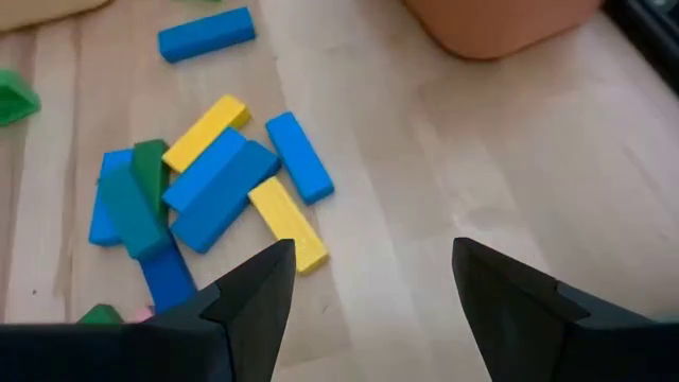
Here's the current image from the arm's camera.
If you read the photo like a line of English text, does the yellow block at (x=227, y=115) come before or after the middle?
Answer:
before
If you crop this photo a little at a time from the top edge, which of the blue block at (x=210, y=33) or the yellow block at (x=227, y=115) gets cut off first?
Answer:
the blue block
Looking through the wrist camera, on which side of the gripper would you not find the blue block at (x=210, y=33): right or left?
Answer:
right
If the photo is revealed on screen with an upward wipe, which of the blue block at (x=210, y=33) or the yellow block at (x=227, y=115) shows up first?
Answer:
the yellow block
